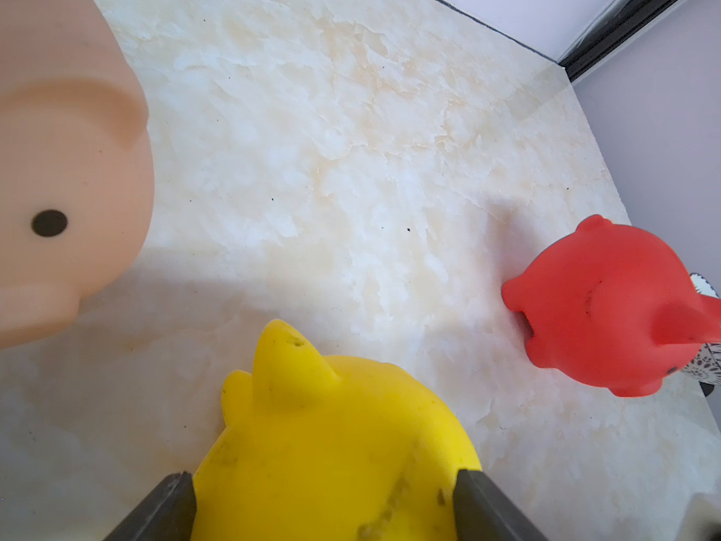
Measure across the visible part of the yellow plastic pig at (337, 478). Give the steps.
True size ~ 7.0 cm
Edge pixels: (197, 471), (454, 485)
Apparent size = sqrt((454 - 197)**2 + (485 - 471)**2) = 257 px
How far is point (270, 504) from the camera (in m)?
0.086
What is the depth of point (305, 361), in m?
0.100
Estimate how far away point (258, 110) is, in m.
0.232
